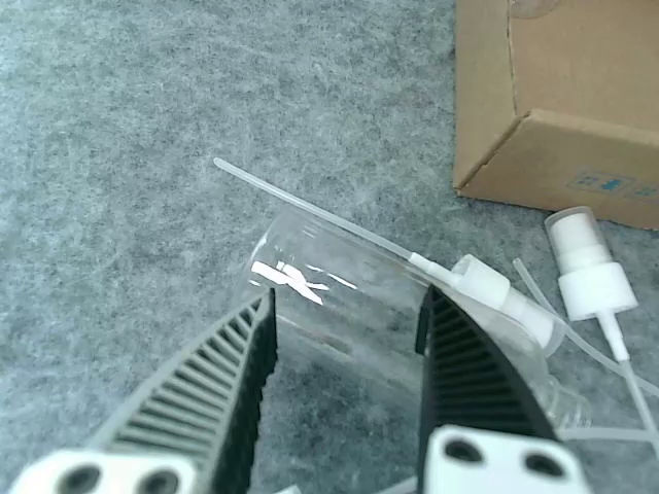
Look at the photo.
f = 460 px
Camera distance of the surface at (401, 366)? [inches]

Close to 6.5 inches.

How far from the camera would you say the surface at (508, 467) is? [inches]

Estimated at 2.8 inches.

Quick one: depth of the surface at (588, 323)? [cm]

I'd say 19.2 centimetres.

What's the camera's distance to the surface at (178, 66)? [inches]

9.1 inches or so.

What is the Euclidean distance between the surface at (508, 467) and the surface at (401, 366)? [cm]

Just about 9.6 centimetres.

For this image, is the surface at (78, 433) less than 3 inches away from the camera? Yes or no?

No.

